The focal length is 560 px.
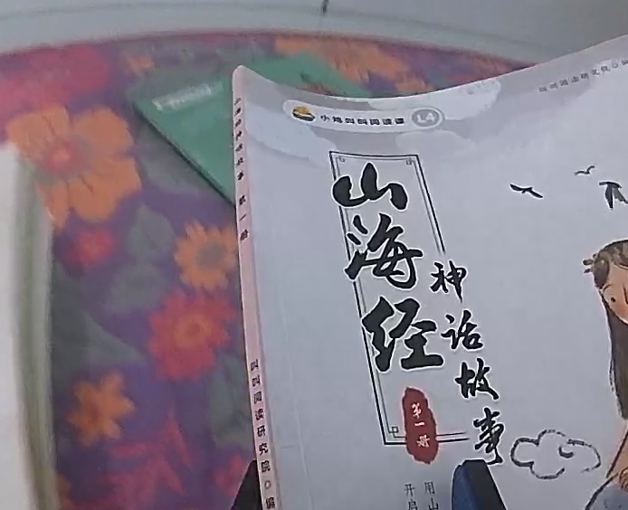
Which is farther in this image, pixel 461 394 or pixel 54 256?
pixel 54 256

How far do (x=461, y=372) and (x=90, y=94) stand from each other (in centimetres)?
34.0

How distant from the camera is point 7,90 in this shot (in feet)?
1.19

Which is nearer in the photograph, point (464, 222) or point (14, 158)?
point (464, 222)

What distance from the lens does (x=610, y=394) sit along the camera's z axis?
133mm

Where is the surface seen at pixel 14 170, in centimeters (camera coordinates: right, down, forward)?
(-13.9, -4.3, 23.2)

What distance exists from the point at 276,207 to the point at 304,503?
7.6cm

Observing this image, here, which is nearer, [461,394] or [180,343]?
[461,394]

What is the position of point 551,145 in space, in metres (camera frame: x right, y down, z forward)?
(0.084, -0.042, 0.185)

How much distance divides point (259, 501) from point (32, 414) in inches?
4.59

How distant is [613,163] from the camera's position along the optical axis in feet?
0.58

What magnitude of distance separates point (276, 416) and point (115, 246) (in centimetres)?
19.6

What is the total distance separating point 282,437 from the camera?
0.376 ft

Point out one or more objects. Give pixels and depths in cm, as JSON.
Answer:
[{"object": "floral cloth", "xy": [152, 308], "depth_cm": 26.1}, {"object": "mermaid book", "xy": [549, 291], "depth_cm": 15.2}]

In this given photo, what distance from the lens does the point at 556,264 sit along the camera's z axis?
157mm

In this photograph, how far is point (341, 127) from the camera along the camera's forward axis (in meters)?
0.18

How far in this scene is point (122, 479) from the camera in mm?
202

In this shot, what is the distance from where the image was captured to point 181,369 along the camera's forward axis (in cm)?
24.2
